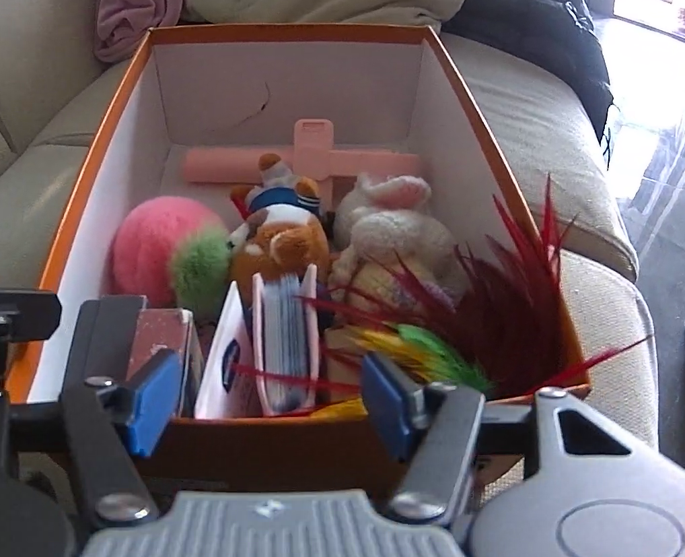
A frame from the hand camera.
Is the surface at (421, 13) nearer than 40 inches to the camera or not? True or false?
Answer: true
Is the surface at (383, 164) nearer than 8 inches to the camera or not? True or false?
Answer: false
Is the surface at (60, 69) nearer than 40 inches to the camera or not? True or false?
Answer: true
